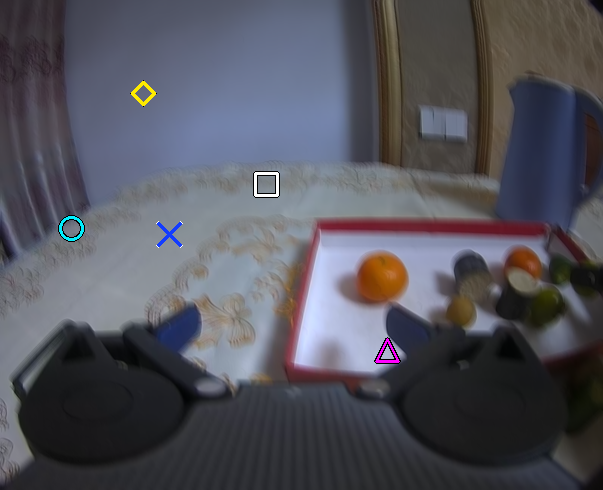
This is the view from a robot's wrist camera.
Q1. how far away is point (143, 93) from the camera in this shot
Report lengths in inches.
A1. 32.8

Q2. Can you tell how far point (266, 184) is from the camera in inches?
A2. 21.0

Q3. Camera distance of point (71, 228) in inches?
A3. 17.3

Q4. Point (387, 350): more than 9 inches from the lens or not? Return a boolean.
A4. False

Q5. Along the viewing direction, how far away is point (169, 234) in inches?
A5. 15.0

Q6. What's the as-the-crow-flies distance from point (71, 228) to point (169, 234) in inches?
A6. 10.9

